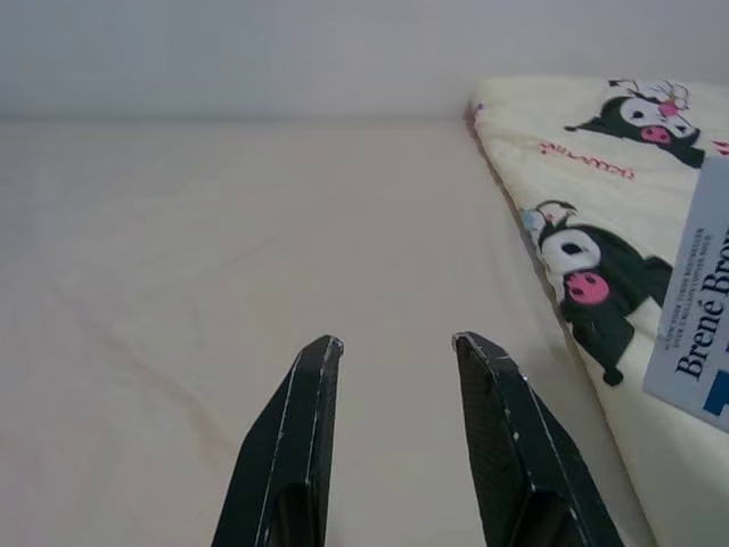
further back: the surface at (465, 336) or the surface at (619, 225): The surface at (619, 225).
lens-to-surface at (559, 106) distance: 32 inches.
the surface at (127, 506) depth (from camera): 14 inches.
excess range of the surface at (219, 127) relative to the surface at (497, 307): 13 inches.
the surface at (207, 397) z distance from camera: 17 inches.
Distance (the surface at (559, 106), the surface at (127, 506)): 33 inches.
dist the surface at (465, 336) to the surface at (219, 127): 34 inches.
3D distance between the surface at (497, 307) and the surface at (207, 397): 12 inches.
